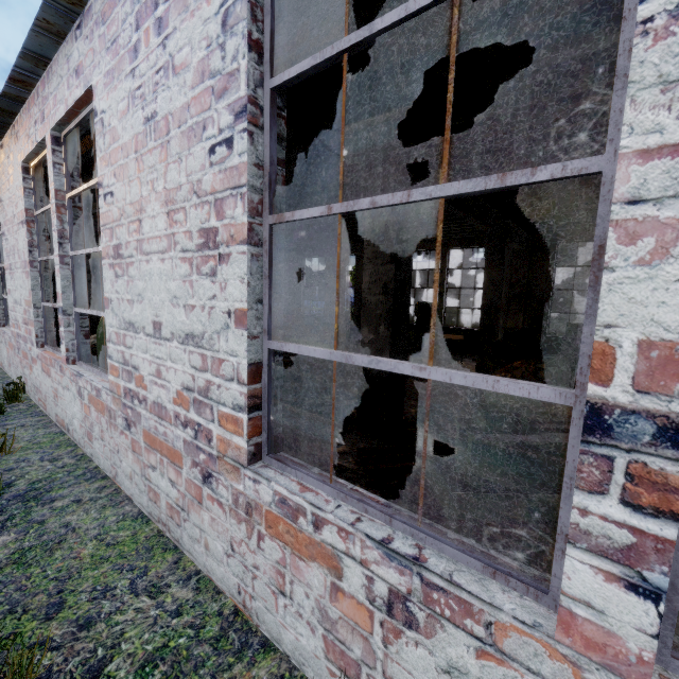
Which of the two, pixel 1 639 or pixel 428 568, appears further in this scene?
pixel 1 639

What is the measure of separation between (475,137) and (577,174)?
4.69m

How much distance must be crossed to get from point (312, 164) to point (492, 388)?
6.06m

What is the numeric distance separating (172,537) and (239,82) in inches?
141

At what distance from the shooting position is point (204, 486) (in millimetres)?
2619

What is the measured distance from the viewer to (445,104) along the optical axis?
163 inches

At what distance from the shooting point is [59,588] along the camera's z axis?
8.36 feet

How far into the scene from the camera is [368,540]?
164 centimetres

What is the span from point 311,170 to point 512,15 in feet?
14.3

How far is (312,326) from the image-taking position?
736 inches

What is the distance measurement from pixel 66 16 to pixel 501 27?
14.3 ft

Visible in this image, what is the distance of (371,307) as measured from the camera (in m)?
5.12

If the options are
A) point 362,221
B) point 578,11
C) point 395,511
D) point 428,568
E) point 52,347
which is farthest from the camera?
point 362,221

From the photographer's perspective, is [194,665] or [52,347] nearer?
[194,665]

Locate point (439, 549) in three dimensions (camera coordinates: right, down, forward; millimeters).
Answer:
(455, 950, 1540)

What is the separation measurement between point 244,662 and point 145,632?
71cm

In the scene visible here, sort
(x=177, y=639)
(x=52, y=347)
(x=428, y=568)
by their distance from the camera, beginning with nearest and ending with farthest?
(x=428, y=568) → (x=177, y=639) → (x=52, y=347)

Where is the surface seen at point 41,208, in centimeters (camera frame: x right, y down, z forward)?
(-487, -214, 555)

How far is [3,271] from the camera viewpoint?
28.6ft

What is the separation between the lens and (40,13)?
3.47 meters

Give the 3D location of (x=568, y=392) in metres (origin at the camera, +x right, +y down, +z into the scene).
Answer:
(0.80, 0.18, 1.18)

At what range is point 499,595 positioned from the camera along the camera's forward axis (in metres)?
1.32

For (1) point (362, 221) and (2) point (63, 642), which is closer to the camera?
(2) point (63, 642)
